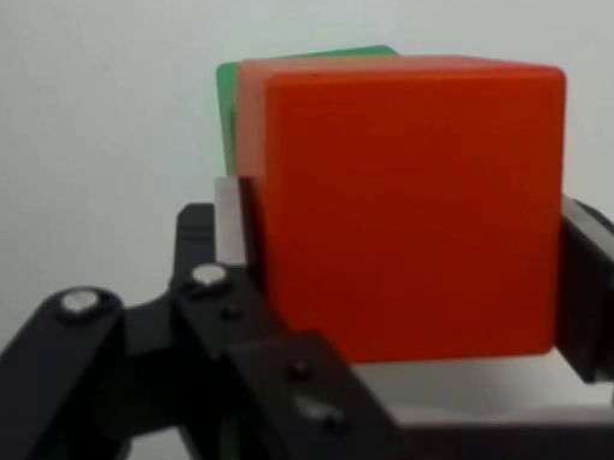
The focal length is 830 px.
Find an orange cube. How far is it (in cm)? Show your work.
Pixel: (413, 211)
Endpoints: (221, 201), (561, 217)
Size in the image = √((561 - 221)² + (217 - 201)²) = 340 px
Real size ≈ 6.1 cm
Depth = focal length · real size / size in the image = 830 · 6.1 / 340 = 14.9 cm
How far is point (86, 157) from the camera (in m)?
0.235
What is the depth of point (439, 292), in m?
0.146
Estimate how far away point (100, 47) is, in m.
0.227
